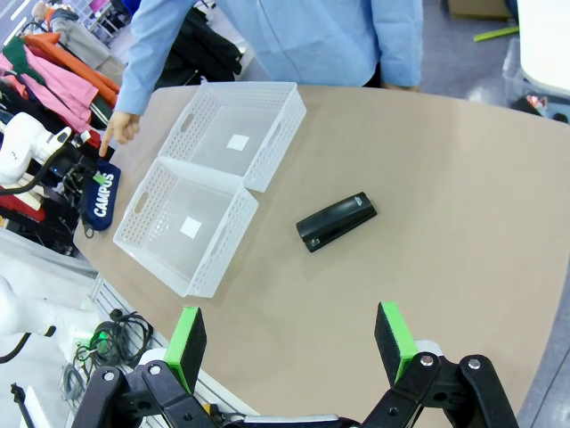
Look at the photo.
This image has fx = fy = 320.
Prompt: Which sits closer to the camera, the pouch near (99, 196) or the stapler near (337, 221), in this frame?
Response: the stapler

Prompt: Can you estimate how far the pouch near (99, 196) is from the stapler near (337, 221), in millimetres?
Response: 710 mm

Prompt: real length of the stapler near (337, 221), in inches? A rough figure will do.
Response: 4 in

